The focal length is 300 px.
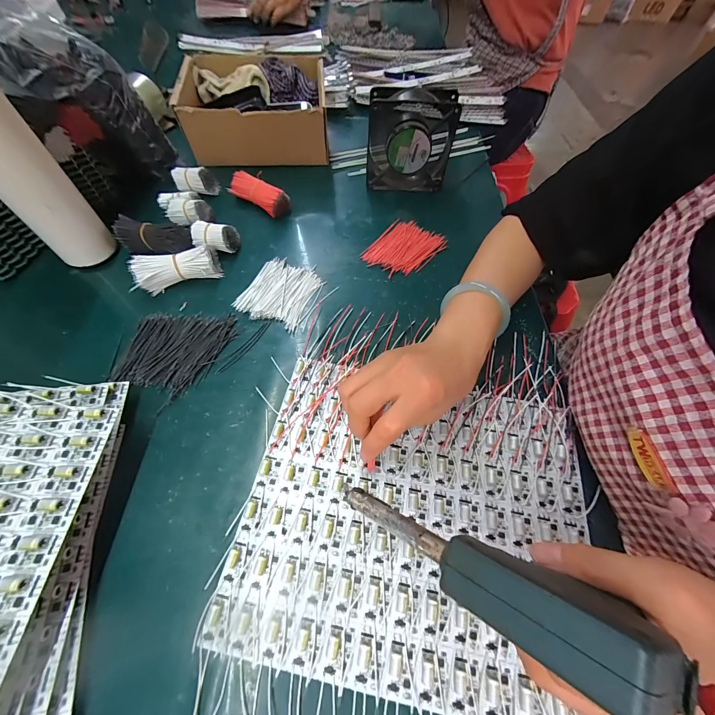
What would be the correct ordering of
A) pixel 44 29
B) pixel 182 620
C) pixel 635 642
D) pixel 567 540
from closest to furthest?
pixel 635 642
pixel 182 620
pixel 567 540
pixel 44 29

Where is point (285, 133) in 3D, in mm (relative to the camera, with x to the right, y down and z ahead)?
(-107, -334, 449)

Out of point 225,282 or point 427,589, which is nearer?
point 427,589

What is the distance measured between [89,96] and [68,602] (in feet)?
1.636

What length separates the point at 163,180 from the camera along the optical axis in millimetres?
462

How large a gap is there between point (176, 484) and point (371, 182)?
47.6 cm

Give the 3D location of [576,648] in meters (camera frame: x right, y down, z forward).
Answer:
(0.083, 0.110, 0.114)

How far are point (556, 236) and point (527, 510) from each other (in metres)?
0.287

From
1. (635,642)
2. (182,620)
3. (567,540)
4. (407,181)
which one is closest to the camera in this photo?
(635,642)

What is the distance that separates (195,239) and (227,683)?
42.9 cm

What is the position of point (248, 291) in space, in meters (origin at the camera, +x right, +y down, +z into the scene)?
(-0.134, -0.082, 0.371)

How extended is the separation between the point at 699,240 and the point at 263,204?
0.446 m

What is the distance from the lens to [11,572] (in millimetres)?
191

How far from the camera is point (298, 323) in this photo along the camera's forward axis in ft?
1.167

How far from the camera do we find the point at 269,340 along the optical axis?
0.344 metres

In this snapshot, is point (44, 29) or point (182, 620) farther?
point (44, 29)

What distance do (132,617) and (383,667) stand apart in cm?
18.5

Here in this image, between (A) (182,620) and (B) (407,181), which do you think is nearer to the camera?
(A) (182,620)

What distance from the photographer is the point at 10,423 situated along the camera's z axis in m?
0.237

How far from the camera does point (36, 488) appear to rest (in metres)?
0.217

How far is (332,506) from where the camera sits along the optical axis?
0.262m

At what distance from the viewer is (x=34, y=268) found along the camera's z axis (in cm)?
37.1

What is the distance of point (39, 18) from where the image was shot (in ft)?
0.971
